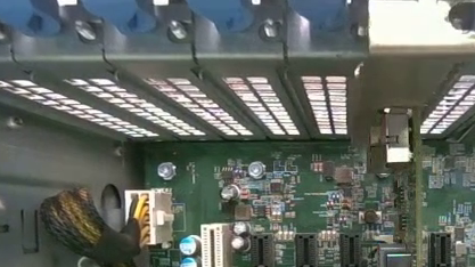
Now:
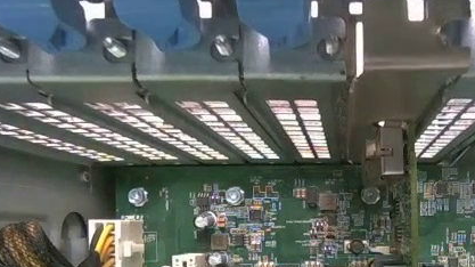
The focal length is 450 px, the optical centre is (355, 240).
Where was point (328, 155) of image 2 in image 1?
[345, 131]
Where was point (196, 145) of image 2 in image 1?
[227, 120]
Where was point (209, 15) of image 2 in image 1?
[258, 2]
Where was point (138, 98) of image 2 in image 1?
[191, 74]
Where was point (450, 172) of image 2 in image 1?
[457, 148]
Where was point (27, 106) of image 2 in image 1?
[91, 82]
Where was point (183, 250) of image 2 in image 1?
[210, 220]
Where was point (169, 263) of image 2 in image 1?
[196, 231]
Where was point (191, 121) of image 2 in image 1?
[230, 96]
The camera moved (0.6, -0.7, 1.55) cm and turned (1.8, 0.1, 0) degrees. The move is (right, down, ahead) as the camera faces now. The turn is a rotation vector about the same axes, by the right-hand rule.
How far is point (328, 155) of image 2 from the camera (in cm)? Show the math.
Same point in image 1: (345, 131)
Lens distortion: small
Corrected for the turn = (345, 131) rotated by (-1.8, -0.1, 0) degrees = (344, 146)
Shift in x = 344 - 328 = 16 px
Pixels from centre = 344 - 355 = -11 px
Depth = (focal length * move right - pixels from centre * move ahead) / shift = (450 * 0.6 - (-11) * 1.55) / 16 = (270 - (-17.05)) / 16 = 287.05 / 16 = 17.9 cm
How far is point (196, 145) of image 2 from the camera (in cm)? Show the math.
Same point in image 1: (227, 120)
Lens distortion: small
Corrected for the turn = (227, 120) rotated by (-1.8, -0.1, 0) degrees = (227, 135)
Shift in x = 227 - 196 = 31 px
Pixels from centre = 227 - 355 = -128 px
Depth = (focal length * move right - pixels from centre * move ahead) / shift = (450 * 0.6 - (-128) * 1.55) / 31 = (270 - (-198.4)) / 31 = 468.4 / 31 = 15.1 cm
